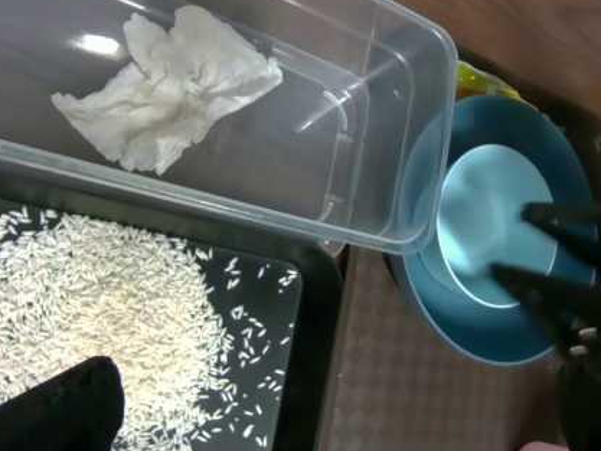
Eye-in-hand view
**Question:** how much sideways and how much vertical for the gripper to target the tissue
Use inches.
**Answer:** 3.2 left; 1.1 up

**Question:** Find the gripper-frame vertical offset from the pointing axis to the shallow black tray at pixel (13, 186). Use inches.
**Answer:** 0.8 down

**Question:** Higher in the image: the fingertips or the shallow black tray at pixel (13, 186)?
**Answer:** the shallow black tray at pixel (13, 186)

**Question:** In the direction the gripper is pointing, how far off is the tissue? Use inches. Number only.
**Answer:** 8.3

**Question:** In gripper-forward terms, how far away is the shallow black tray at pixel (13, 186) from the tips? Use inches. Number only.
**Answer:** 6.2

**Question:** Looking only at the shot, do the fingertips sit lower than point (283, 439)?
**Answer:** no

